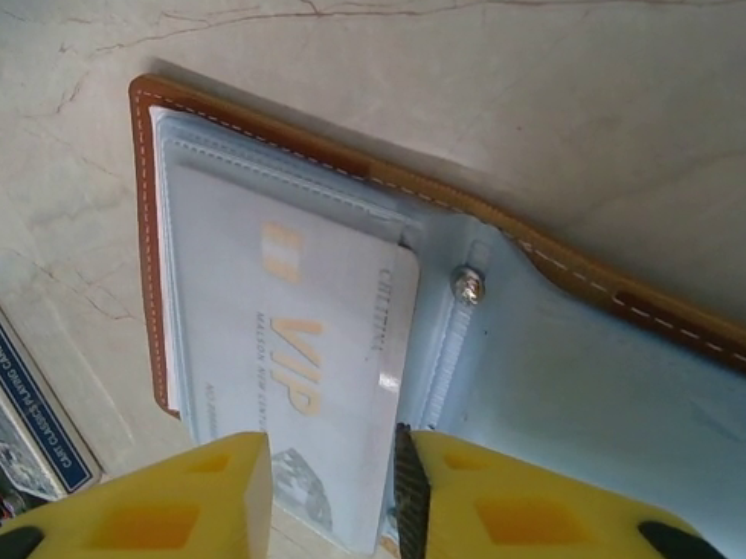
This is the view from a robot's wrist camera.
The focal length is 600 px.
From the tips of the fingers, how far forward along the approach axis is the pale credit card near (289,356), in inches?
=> roughly 1.2 inches
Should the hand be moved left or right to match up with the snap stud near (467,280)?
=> right
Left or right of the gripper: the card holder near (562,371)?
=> right
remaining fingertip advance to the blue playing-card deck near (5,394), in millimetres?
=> roughly 121 millimetres
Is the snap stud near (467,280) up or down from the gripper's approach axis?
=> up
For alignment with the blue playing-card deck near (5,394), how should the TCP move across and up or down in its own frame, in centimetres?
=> left 13.3 centimetres, down 9.3 centimetres
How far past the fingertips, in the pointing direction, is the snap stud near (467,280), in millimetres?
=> roughly 13 millimetres
